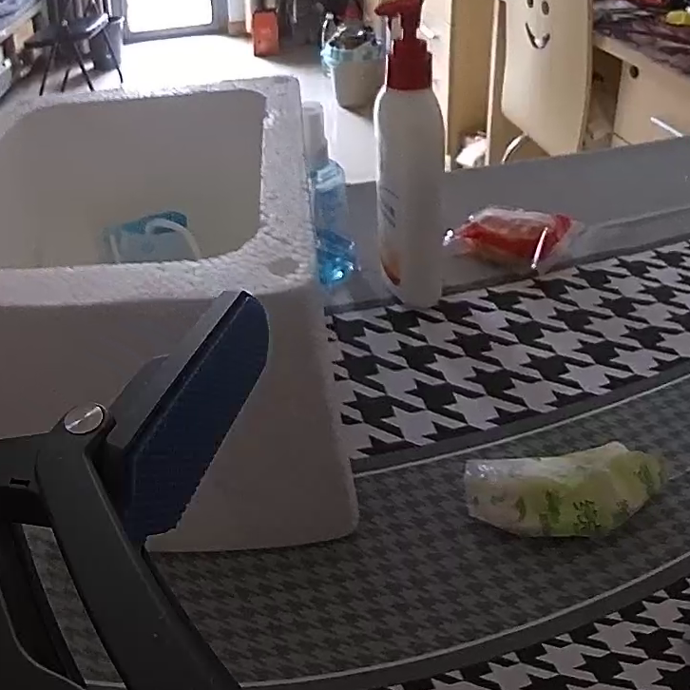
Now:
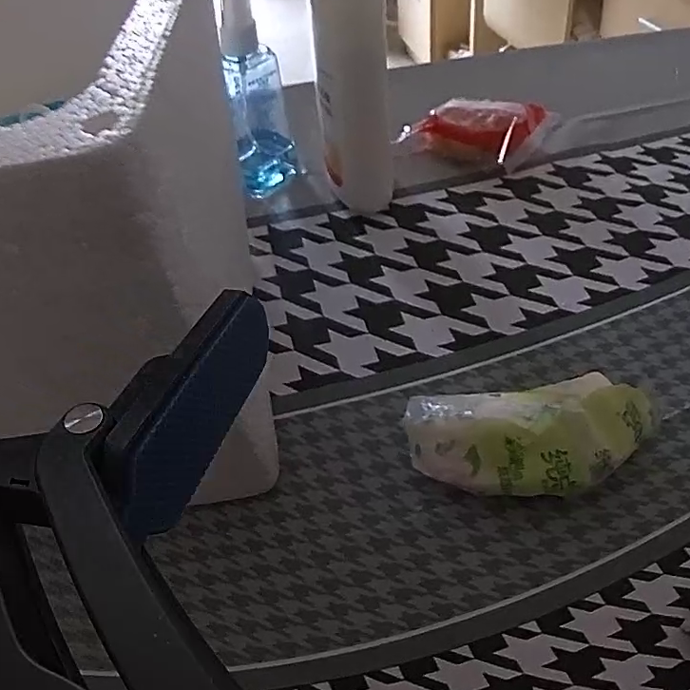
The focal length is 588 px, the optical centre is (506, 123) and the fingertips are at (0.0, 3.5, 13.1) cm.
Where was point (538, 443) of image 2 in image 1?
[571, 495]
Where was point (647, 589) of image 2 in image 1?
[656, 609]
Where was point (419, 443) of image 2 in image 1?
[477, 495]
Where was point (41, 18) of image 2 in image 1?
[149, 135]
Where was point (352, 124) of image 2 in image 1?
[412, 235]
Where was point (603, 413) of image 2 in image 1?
[623, 473]
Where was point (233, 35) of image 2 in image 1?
[308, 153]
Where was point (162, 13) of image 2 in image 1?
[292, 163]
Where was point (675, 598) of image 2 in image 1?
[678, 616]
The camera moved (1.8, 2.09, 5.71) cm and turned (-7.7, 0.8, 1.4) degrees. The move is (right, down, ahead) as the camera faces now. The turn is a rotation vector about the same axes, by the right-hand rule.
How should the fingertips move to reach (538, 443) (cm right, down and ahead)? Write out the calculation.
Match in image 1: (571, 495)
Lens distortion: too large to triangulate
Depth ~ 17.9 cm
Right of the camera ~ 1.1 cm
Down from the camera ~ 10.9 cm
Offset = (right, down, depth) - fingertips = (1.1, 10.9, 17.9) - (0.0, 3.5, 13.1) = (1.1, 7.4, 4.8) cm
Between the fingers? no
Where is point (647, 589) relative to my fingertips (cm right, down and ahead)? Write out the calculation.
Match in image 1: (656, 609)
Lens distortion: too large to triangulate
Depth ~ 14.7 cm
Right of the camera ~ 4.8 cm
Down from the camera ~ 15.7 cm
Offset = (right, down, depth) - fingertips = (4.8, 15.7, 14.7) - (0.0, 3.5, 13.1) = (4.8, 12.2, 1.6) cm
Between the fingers? no
